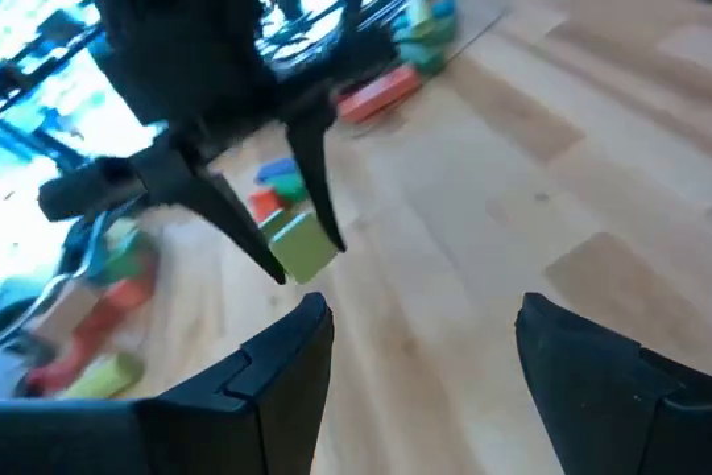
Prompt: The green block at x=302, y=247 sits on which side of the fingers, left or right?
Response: left

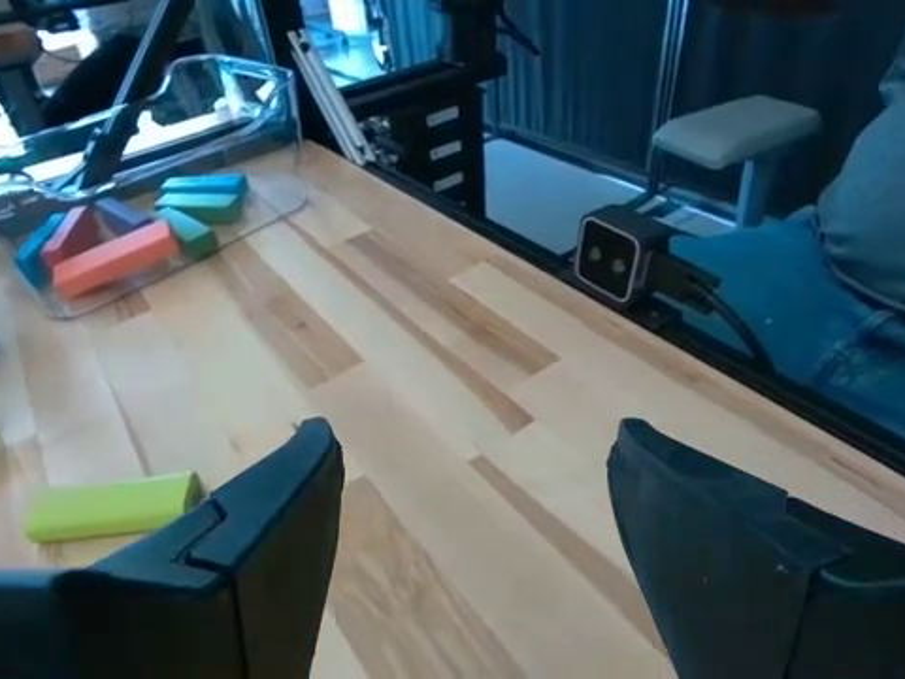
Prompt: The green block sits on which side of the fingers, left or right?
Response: left

